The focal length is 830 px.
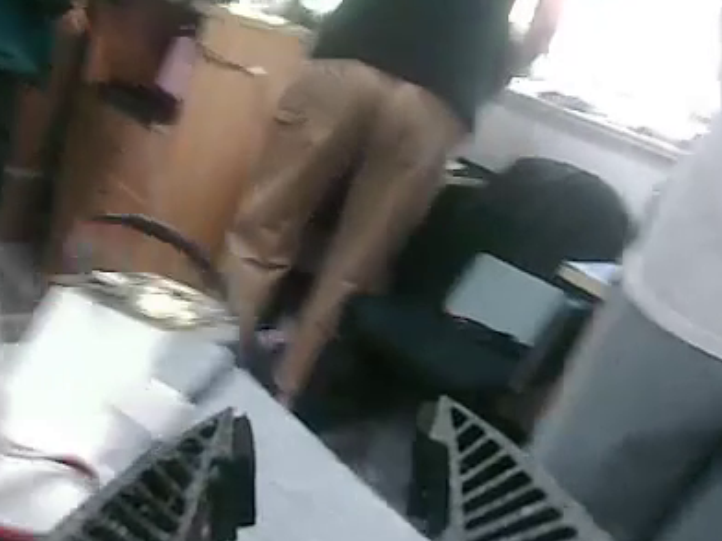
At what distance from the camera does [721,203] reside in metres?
0.627

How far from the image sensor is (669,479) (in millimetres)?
705

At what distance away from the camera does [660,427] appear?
2.240 feet

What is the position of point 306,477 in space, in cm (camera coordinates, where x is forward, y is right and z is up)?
(63.5, -4.1, -15.8)

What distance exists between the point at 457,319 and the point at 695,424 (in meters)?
1.063

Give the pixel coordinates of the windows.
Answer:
(605, 28)

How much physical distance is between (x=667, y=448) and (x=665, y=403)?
1.60 inches

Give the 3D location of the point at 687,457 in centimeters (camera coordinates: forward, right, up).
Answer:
(68.5, 26.1, -15.0)

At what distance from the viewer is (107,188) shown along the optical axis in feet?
5.959

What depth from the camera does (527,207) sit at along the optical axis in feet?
5.635

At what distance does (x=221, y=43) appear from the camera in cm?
168.7

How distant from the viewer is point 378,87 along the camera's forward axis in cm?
140.0

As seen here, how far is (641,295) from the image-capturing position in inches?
27.44
